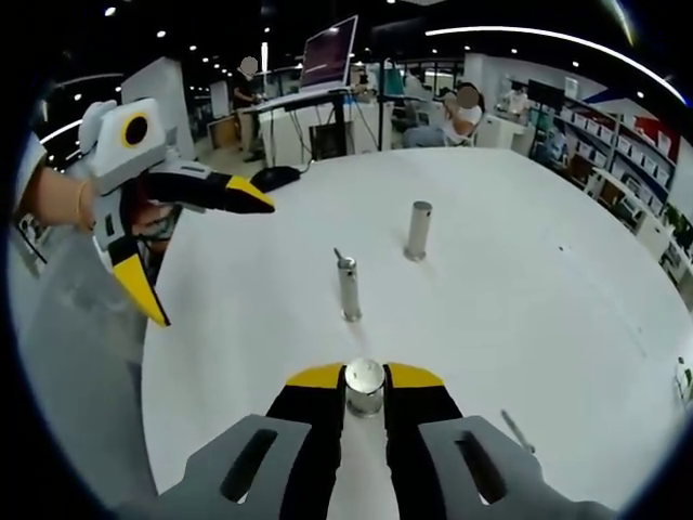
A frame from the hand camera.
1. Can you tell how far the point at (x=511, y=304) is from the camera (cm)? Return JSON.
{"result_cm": 20.0}
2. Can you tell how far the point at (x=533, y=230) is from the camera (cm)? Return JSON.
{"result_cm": 30.1}
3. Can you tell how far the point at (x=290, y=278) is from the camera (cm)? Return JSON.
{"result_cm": 23.7}
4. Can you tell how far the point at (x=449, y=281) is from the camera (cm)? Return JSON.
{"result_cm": 22.9}
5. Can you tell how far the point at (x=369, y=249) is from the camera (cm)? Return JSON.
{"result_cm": 26.8}
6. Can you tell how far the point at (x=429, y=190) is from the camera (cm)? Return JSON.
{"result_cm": 38.8}
